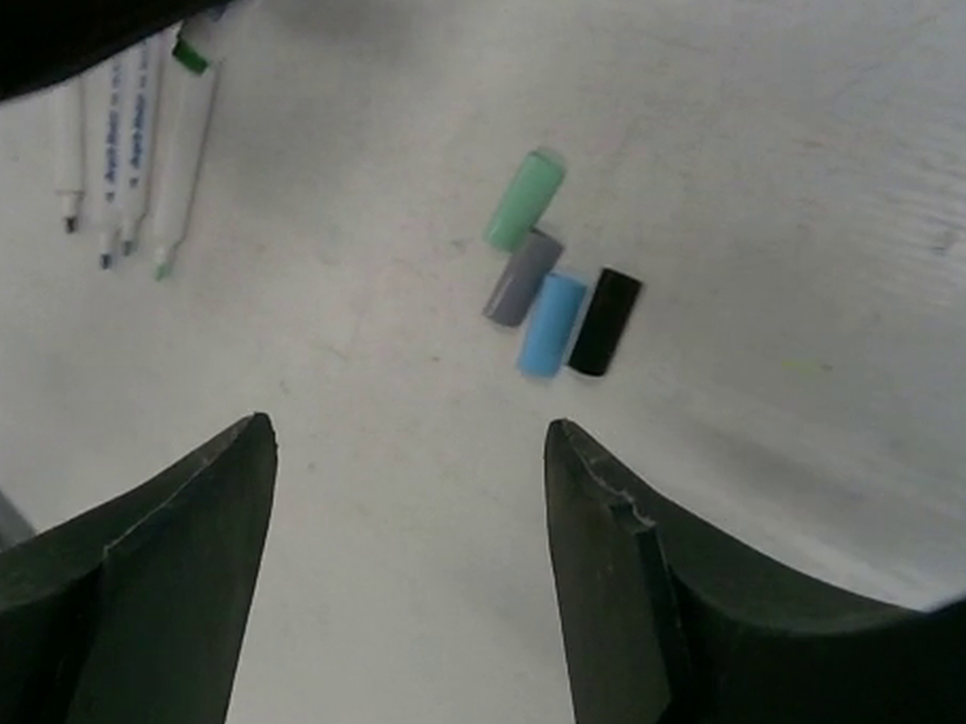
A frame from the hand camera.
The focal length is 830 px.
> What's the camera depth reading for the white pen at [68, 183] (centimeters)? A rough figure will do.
41
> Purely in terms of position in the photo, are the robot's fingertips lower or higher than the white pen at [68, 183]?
Lower.
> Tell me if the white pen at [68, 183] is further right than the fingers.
Nope.
